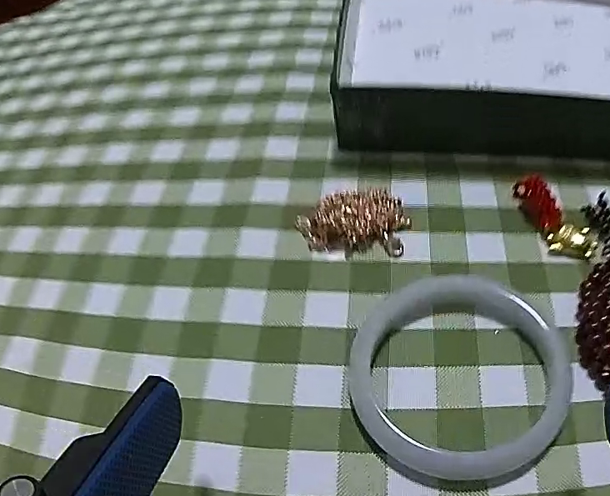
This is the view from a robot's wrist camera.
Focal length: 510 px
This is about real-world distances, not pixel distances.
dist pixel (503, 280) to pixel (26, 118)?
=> 287 mm
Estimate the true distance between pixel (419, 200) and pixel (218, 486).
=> 132 mm
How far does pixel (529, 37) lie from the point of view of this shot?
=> 287 mm
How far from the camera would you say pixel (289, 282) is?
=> 183 mm
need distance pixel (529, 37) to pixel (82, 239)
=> 282 mm
